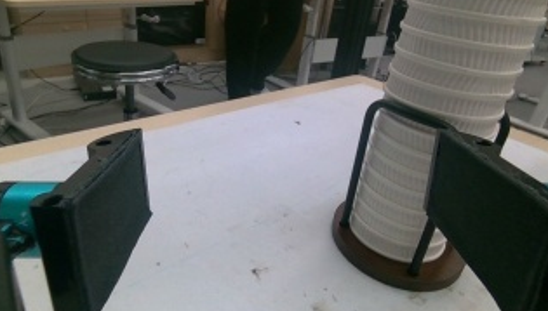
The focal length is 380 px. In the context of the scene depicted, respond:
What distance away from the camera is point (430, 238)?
266mm

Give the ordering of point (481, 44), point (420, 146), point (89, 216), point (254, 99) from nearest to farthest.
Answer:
point (89, 216), point (481, 44), point (420, 146), point (254, 99)

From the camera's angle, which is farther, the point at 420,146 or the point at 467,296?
the point at 467,296

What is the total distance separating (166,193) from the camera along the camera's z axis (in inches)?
13.67

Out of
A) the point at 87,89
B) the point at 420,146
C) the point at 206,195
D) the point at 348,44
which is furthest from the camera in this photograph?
the point at 87,89

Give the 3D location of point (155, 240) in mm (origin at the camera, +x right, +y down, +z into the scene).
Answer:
(-93, 67, 292)

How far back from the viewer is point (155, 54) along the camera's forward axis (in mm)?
1163

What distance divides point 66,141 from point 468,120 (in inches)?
15.44

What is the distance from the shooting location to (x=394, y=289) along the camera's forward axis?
0.28 meters

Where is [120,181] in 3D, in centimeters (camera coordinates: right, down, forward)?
(-3.3, 0.6, 8.0)

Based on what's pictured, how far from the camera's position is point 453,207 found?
96mm

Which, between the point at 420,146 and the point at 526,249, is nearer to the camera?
the point at 526,249

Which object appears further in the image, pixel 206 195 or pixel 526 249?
pixel 206 195

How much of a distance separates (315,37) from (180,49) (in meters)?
1.03

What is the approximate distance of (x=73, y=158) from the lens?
0.38 meters

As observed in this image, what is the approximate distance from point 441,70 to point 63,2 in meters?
1.34

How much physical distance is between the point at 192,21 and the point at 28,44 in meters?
1.36

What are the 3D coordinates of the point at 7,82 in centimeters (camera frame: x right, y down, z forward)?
(-111.0, -30.5, 150.0)

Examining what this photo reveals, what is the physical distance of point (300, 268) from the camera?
0.943ft

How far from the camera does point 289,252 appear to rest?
0.30 meters

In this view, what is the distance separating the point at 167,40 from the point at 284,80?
89.1 cm

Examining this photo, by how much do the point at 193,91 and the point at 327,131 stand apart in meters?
1.94

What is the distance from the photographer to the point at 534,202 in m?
0.07
